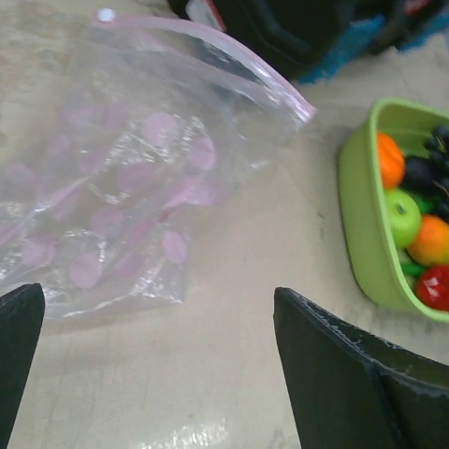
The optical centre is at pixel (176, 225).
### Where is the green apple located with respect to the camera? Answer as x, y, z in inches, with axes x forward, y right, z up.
18.2, 10.2, 1.0

